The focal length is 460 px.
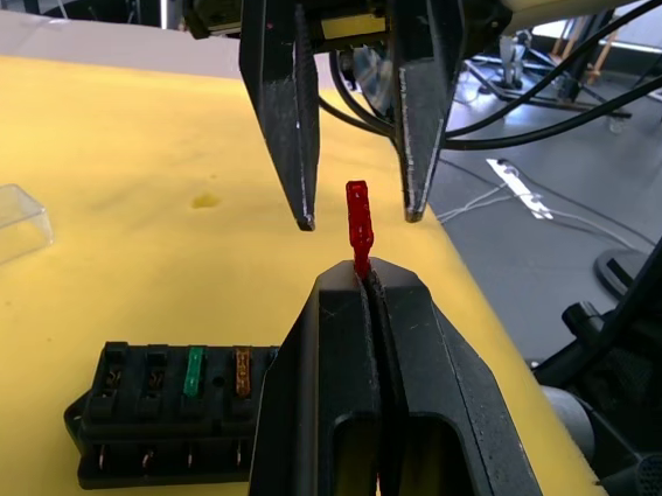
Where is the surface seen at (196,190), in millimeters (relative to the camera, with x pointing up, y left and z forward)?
(39, 90, 304)

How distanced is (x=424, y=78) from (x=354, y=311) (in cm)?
5.3

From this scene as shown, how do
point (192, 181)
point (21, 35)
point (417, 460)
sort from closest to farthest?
point (417, 460)
point (192, 181)
point (21, 35)

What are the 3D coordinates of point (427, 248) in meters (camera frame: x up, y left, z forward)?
(0.000, -0.063, 0.303)

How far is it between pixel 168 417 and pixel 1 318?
0.367 ft

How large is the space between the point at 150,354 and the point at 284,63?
117 millimetres

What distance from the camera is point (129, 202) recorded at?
28.3 centimetres

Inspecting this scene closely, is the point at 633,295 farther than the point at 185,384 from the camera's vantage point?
Yes

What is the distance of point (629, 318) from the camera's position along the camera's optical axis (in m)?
0.415

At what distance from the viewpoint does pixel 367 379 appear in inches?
2.47

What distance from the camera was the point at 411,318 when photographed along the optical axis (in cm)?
7.3

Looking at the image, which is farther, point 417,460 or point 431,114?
point 431,114

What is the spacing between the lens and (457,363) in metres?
0.068

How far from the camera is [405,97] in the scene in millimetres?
96

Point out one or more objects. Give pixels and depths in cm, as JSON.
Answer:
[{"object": "red fuse", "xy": [356, 225], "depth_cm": 9.2}]

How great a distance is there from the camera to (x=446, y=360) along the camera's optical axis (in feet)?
0.220

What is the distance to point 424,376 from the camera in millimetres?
64
